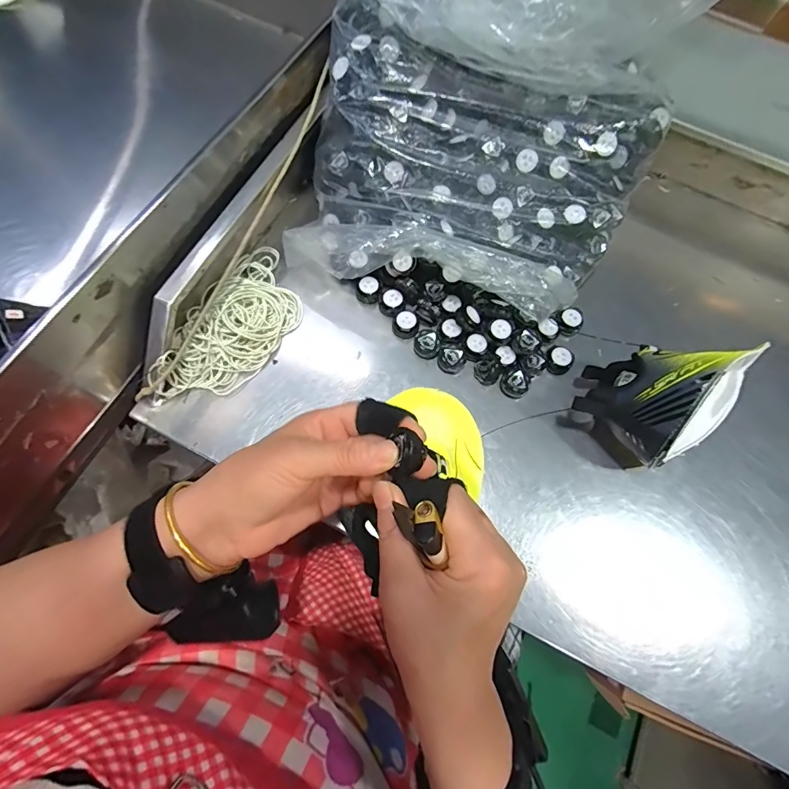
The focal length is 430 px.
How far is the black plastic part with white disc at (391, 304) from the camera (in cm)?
44.4
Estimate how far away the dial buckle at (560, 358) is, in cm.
43.3
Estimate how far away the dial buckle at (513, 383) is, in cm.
42.5
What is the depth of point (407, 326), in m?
0.430
